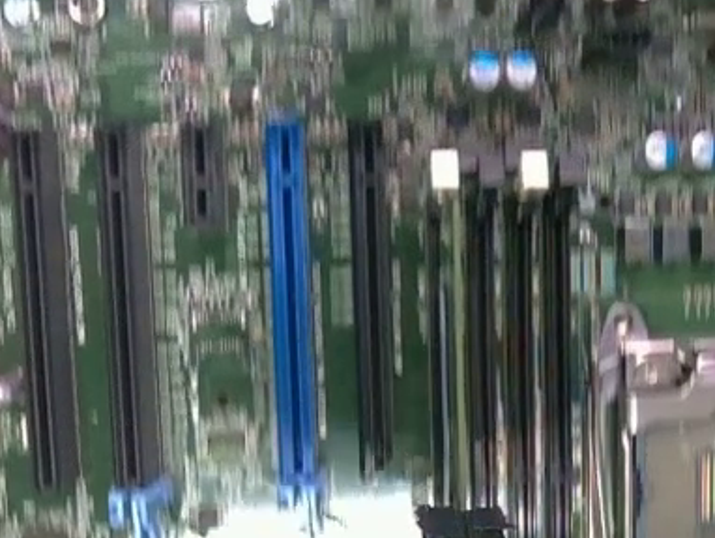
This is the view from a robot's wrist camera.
Query: From this vantage point, how far off is the spot at pixel (553, 225)?
Result: About 7.5in.
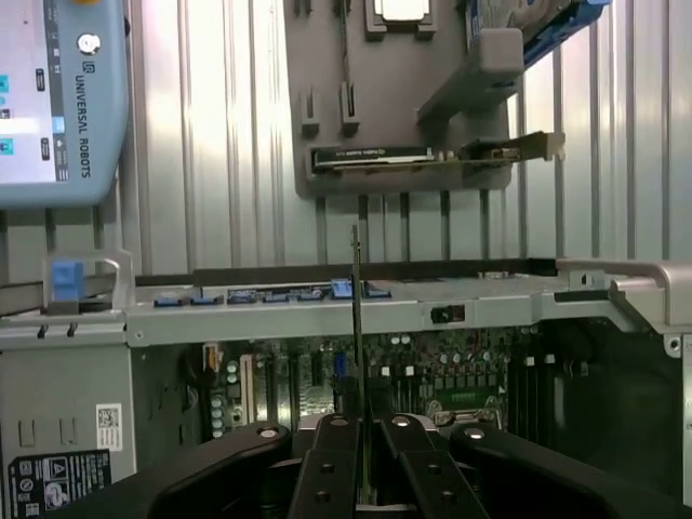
Query: From this vantage point, how far off is the spot at pixel (572, 239)?
Result: About 17.0in.
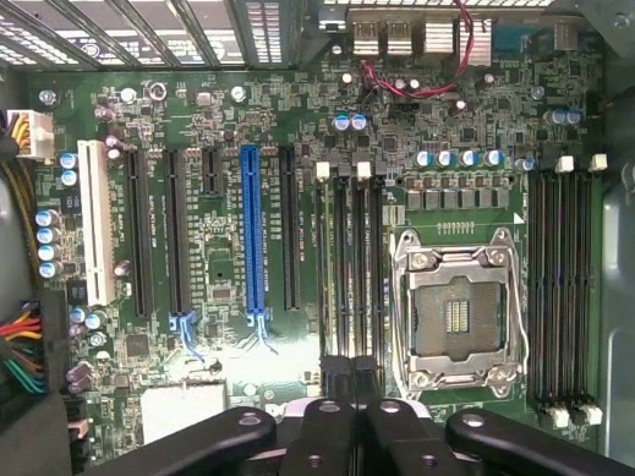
Query: From this vantage point, how far off is the spot at pixel (603, 439)?
Result: About 11.5in.
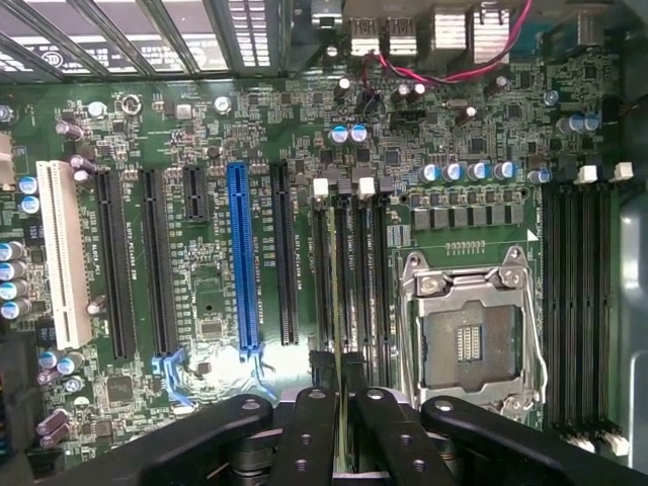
Query: From this vantage point, how far off is the spot at pixel (91, 287)?
Result: About 7.6in.
